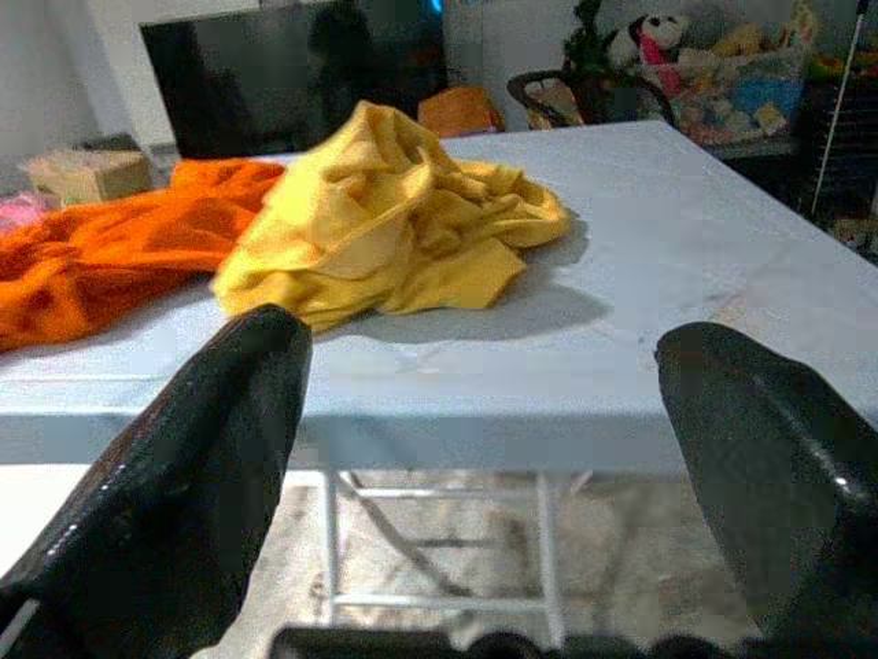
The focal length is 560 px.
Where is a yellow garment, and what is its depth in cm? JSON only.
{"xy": [379, 223], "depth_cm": 32.8}
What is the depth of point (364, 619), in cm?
95.7
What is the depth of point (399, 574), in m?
1.032
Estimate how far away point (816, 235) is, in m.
0.449
